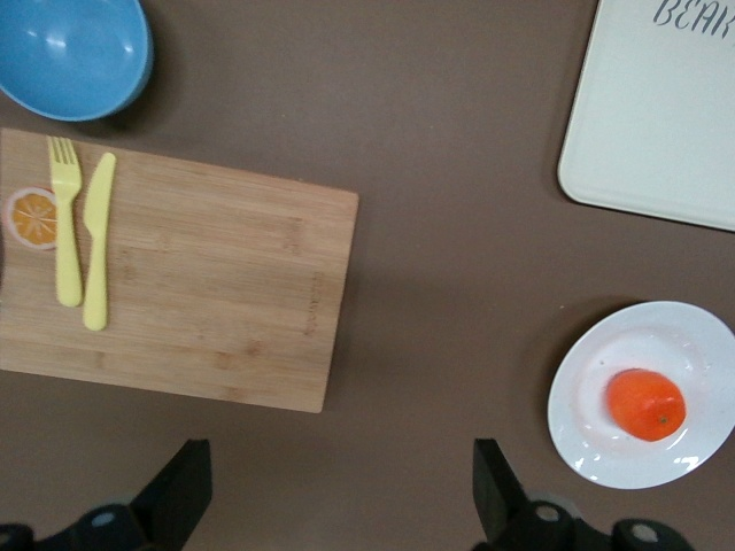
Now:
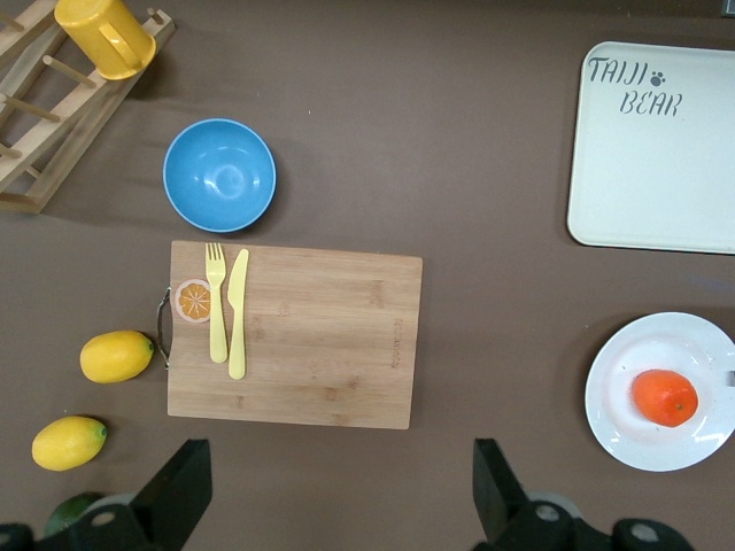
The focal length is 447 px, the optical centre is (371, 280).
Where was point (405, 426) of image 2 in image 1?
[318, 409]
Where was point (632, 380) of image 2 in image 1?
[609, 379]
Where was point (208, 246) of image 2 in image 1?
[52, 141]
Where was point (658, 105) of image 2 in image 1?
[706, 18]
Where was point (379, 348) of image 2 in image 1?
[290, 308]
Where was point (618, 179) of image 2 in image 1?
[634, 118]
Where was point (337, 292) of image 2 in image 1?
[238, 227]
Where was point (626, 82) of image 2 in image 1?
out of view
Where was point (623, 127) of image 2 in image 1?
[653, 45]
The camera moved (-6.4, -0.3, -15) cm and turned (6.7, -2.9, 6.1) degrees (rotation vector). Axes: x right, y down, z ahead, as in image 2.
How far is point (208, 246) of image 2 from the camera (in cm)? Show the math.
Same point in image 1: (52, 141)
Lens distortion: small
Corrected for the turn = (52, 141) rotated by (-6.7, 2.9, -6.1) degrees = (83, 231)
Disparity in x = 83 - 208 = -125 px
Pixels from centre = 83 - 371 = -288 px
Depth = (focal length · move right - pixels from centre · move ahead) / disparity = (447 · (-6.4) - (-288) · (-15)) / (-125) = (-2860.8 - 4320) / (-125) = -7180.8 / (-125) = 57.4 cm
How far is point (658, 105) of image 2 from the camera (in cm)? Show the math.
Same point in image 1: (706, 18)
Lens distortion: small
Corrected for the turn = (706, 18) rotated by (-6.7, 2.9, -6.1) degrees = (693, 42)
Disparity in y = 42 - 105 = -63 px
Pixels from centre = 42 - 280 = -238 px
Depth = (focal length · move down - pixels from centre · move ahead) / disparity = (447 · (-0.3) - (-238) · (-15)) / (-63) = (-134.1 - 3570) / (-63) = -3704.1 / (-63) = 58.8 cm
